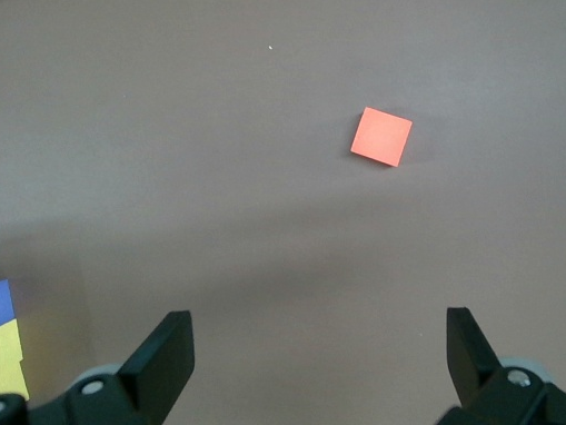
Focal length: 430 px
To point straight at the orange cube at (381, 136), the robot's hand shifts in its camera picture up.
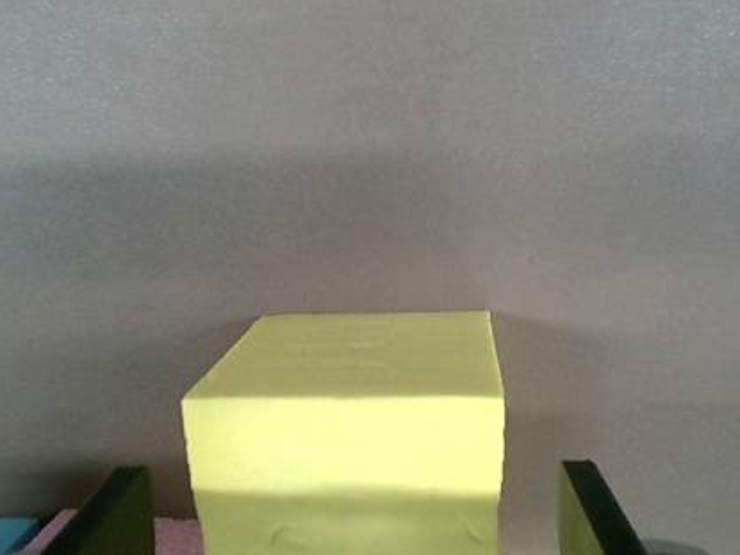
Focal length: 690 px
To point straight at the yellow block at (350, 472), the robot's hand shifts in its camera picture up.
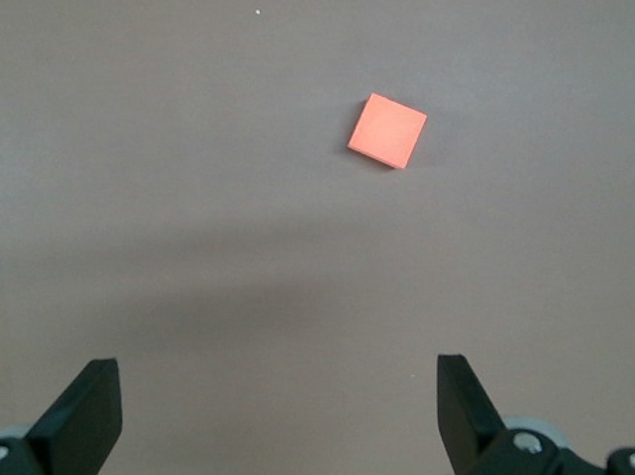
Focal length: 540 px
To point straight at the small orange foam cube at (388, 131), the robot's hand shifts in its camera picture up.
